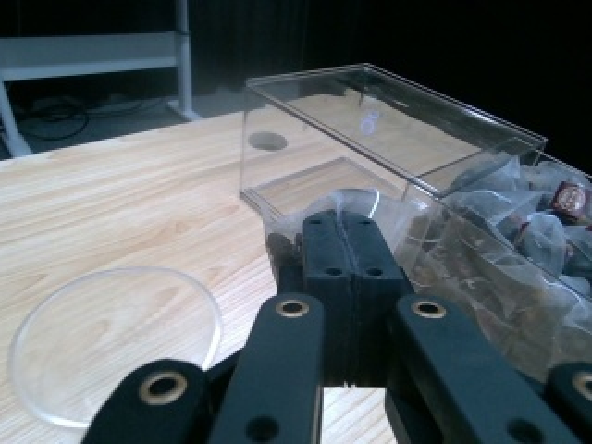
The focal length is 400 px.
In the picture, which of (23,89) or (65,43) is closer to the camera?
(65,43)

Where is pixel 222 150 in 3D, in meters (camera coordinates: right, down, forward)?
(-0.082, -0.080, 0.449)

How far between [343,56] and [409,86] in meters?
1.095

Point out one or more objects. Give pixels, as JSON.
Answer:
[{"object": "clear round lid", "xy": [113, 339]}]

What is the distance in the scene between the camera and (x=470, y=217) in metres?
0.226

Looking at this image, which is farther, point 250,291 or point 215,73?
point 215,73

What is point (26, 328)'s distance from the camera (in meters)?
0.241

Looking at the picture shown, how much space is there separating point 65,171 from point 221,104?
179.5 cm

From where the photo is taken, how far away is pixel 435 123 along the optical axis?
1.204 feet

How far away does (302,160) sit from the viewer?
0.984 ft

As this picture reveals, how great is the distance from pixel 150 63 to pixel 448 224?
173.6 centimetres

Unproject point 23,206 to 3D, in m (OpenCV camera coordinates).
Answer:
(-0.226, -0.013, 0.330)

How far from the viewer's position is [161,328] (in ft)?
0.838

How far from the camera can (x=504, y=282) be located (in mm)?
217

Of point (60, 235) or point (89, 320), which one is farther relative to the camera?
point (60, 235)

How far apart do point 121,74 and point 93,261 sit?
6.209 feet

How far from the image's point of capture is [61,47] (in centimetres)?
142.8

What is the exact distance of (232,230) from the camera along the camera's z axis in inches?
13.52
